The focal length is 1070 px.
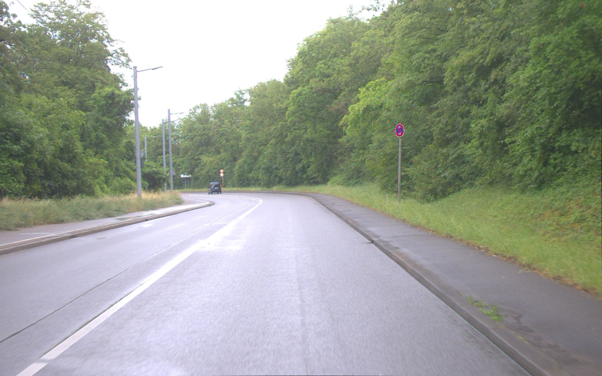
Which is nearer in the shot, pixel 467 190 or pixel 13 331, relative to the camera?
pixel 13 331

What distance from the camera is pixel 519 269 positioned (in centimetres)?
1453

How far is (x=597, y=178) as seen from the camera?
2581cm

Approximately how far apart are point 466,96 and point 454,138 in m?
4.17

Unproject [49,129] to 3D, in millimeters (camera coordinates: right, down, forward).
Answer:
(-10881, -2390, 46868)

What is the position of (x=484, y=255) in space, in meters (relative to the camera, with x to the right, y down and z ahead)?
(2.95, 1.12, 17.03)

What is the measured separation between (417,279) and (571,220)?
8401mm

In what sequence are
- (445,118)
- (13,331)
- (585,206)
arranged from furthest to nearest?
1. (445,118)
2. (585,206)
3. (13,331)

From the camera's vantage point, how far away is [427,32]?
148 feet

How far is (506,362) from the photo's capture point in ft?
28.0

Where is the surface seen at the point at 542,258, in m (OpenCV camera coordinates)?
(3.26, 0.99, 14.36)

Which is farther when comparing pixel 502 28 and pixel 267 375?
pixel 502 28

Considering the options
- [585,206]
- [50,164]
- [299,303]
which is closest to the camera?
[299,303]

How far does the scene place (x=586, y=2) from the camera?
73.6ft

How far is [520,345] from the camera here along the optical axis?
8940 mm

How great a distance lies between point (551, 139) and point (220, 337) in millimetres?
19579

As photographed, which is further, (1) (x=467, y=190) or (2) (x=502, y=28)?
(1) (x=467, y=190)

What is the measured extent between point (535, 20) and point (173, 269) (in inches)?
678

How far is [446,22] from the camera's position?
45.5 metres

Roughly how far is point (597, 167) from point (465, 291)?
14451mm

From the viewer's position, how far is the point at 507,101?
1291 inches

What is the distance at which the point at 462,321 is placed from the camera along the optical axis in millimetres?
10882

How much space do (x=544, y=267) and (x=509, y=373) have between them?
613cm
